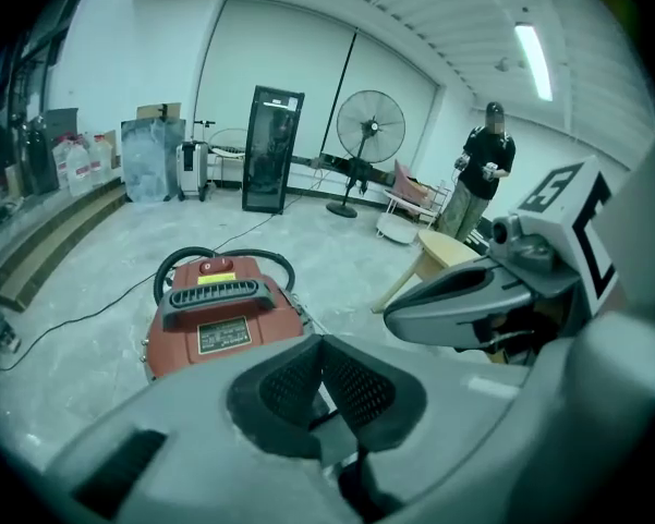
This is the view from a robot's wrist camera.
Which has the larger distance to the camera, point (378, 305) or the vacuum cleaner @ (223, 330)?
point (378, 305)
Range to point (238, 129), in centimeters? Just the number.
151.2
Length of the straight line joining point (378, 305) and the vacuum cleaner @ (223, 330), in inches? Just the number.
30.5
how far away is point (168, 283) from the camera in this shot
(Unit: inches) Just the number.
21.5
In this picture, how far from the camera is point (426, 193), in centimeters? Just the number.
206.0
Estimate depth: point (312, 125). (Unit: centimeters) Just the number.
184.2
